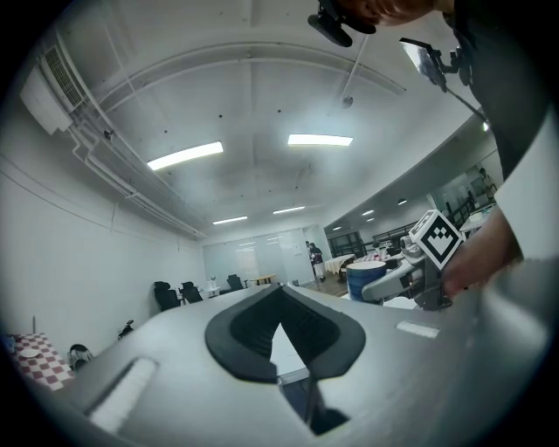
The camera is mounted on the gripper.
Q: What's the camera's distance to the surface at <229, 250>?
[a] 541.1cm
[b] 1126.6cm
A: a
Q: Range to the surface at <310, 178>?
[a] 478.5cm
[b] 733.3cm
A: a
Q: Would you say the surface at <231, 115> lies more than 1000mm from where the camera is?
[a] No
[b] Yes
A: b
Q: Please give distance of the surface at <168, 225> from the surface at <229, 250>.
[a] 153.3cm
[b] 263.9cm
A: b
